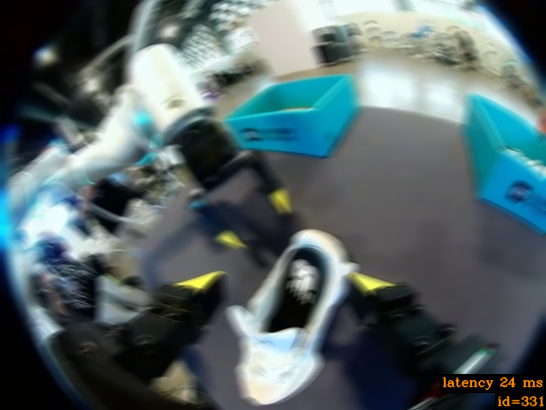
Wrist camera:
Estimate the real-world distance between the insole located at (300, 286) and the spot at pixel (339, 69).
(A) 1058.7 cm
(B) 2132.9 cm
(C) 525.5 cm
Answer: (C) 525.5 cm
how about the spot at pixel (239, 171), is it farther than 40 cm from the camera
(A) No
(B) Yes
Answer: (A) No
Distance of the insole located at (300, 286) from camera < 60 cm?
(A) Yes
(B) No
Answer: (A) Yes
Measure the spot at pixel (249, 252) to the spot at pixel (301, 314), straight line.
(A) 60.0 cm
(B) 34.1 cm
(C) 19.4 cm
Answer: (C) 19.4 cm
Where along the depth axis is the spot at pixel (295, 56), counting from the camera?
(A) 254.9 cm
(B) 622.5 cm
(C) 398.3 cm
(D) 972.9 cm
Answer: (C) 398.3 cm
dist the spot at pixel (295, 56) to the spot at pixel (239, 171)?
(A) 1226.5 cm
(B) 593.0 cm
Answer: (B) 593.0 cm
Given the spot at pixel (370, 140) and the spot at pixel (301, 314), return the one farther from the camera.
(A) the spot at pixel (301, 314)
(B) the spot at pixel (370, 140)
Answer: (B) the spot at pixel (370, 140)
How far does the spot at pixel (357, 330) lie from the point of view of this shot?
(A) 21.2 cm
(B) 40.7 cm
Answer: (A) 21.2 cm
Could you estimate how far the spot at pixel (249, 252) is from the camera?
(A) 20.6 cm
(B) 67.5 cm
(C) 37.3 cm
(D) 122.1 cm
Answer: (C) 37.3 cm
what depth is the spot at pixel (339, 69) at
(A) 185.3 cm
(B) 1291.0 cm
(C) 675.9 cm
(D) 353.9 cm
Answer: (D) 353.9 cm
